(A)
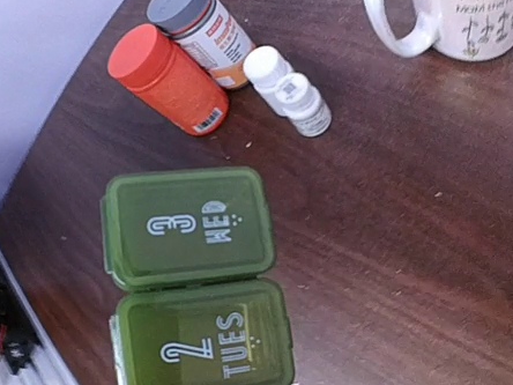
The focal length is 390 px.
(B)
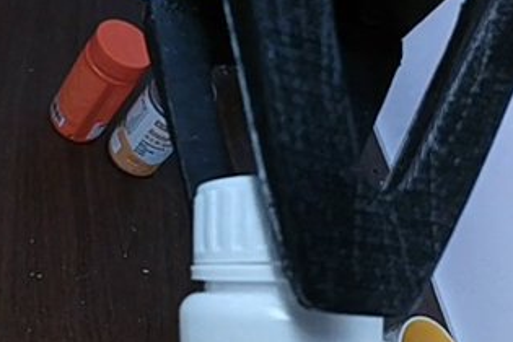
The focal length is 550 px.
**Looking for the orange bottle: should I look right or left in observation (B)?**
Left

